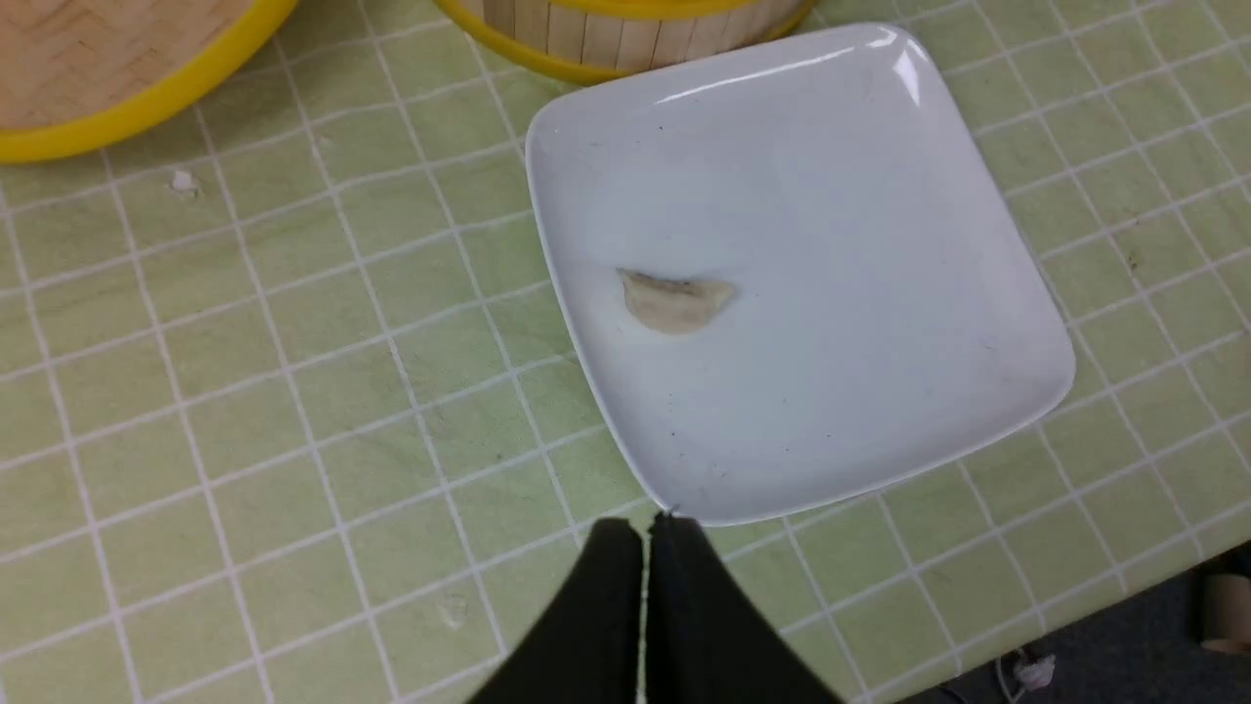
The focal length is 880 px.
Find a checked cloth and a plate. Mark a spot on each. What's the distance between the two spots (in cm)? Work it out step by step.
Checked cloth: pixel (292, 392), depth ≈ 40.4 cm
Plate: pixel (860, 292), depth ≈ 44.4 cm
Offset in the image plane ≈ 27.4 cm
Depth offset = 44.4 − 40.4 = 4.0 cm
Total distance = √(offset in the image plane² + depth offset²) = √(27.4² + 4.0²) = 27.7 cm
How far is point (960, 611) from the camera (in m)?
0.410
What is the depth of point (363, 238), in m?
0.430
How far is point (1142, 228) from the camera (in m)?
0.486
